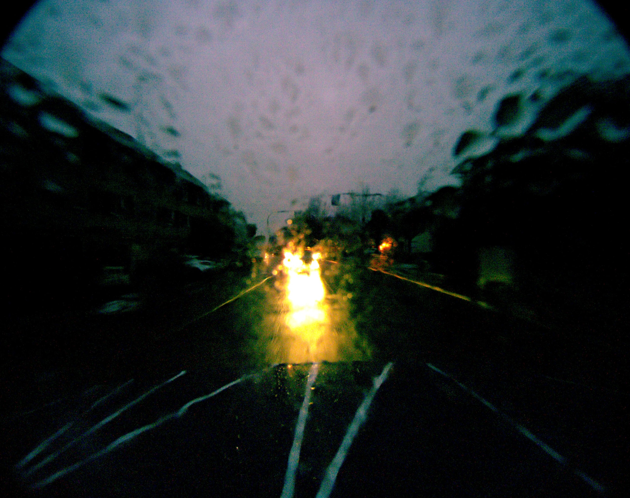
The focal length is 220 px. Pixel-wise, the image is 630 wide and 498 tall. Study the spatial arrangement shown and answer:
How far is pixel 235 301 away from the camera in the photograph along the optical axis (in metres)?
7.86

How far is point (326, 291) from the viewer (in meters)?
9.33

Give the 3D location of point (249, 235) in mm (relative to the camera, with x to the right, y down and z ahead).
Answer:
(-16109, -3786, 53848)

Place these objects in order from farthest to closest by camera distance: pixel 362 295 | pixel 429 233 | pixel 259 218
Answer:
pixel 429 233 → pixel 259 218 → pixel 362 295

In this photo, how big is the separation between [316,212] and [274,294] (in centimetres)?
3225

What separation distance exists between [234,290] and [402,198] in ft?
95.3

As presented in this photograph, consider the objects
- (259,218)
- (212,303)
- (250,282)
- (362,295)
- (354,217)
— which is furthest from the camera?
(354,217)

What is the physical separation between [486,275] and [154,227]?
1878cm

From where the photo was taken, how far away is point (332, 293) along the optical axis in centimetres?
886

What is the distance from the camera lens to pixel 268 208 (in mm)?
24725

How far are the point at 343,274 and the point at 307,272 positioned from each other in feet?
11.4

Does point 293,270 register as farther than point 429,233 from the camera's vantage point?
No

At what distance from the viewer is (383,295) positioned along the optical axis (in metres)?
8.12

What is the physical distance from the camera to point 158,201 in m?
15.8

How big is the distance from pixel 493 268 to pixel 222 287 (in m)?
10.6

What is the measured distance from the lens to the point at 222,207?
27.3 meters

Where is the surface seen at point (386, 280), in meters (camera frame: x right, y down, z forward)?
(3.69, 1.56, 11.69)

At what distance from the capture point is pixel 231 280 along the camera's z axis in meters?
13.1

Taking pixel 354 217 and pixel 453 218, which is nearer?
pixel 453 218

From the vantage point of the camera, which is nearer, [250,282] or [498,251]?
[498,251]

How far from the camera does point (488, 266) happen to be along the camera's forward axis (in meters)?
7.06

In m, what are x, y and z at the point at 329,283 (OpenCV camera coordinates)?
(0.67, 1.65, 11.30)

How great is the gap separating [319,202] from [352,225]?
18609mm
